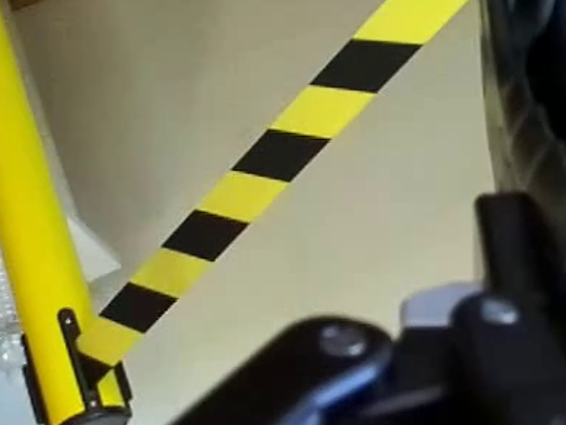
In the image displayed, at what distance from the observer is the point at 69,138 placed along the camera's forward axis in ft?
6.104

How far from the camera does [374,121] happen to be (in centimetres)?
174.3

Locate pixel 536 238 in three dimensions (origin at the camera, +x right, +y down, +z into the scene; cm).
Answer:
(3.5, 0.4, 14.7)

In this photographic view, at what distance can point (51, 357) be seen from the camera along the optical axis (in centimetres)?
95.4

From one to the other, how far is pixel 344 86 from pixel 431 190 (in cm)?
94.2

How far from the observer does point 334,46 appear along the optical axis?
1828mm

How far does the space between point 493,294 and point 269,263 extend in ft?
5.054

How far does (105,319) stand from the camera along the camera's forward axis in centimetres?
93.7

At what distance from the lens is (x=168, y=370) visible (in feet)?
5.347

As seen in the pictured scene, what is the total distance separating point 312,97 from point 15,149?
0.406 m

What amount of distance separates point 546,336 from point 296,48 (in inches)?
68.80

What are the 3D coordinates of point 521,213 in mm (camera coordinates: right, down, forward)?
(35, 0, 153)

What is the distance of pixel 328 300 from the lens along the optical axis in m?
1.619

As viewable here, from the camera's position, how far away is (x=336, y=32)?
72.45 inches

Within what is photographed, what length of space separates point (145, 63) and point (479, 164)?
24.58 inches

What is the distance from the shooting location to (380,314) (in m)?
1.591

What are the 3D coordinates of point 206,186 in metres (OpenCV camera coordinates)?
(-0.119, -0.044, 1.757)
